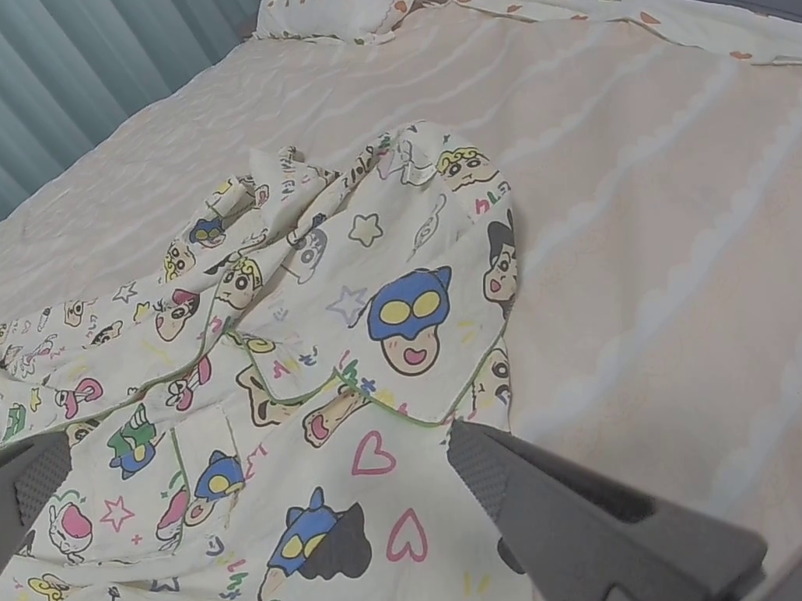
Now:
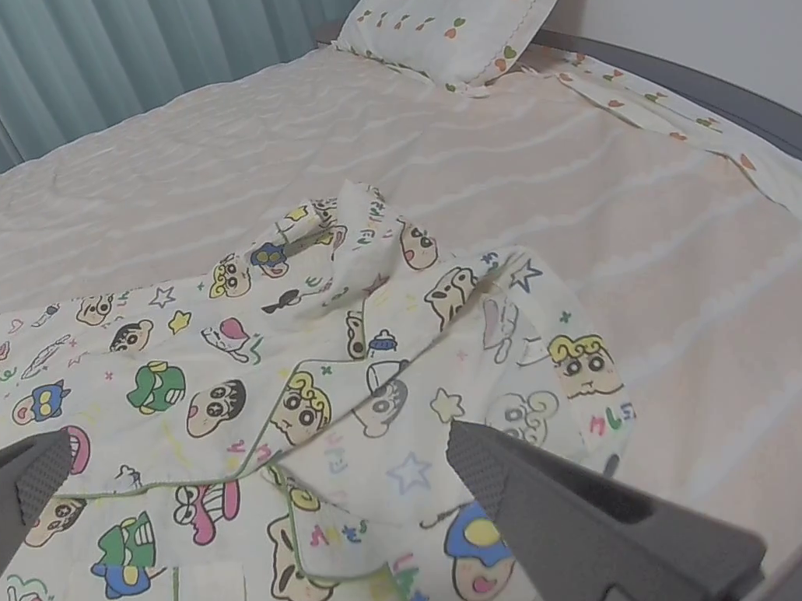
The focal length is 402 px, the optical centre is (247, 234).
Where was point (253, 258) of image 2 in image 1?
[191, 237]
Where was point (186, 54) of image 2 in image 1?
[124, 86]
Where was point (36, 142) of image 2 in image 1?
[2, 204]
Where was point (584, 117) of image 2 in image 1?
[485, 29]
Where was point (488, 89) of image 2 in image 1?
[395, 32]
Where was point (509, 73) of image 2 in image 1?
[412, 12]
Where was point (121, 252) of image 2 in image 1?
[88, 273]
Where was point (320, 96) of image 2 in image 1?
[246, 84]
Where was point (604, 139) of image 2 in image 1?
[504, 42]
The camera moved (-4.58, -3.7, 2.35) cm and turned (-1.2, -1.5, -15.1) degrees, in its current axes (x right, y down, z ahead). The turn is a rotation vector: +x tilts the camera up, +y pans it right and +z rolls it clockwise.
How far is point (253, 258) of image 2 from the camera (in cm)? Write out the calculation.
Match in image 1: (191, 237)
Lens distortion: small
Without the rotation = (191, 237) rotated by (1.2, 1.5, 15.1) degrees = (204, 215)
Shift in x = 204 - 253 = -49 px
Pixels from centre = 204 - 247 = -43 px
Depth = (focal length × move right - pixels from centre × move ahead) / shift = (402 × (-4.58) - (-43) × 2.35) / (-49) = (-1841.16 - (-101.05)) / (-49) = -1740.11 / (-49) = 35.5 cm
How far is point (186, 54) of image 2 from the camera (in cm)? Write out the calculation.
Match in image 1: (124, 86)
Lens distortion: too large to triangulate
Estimated depth ≈ 147.6 cm
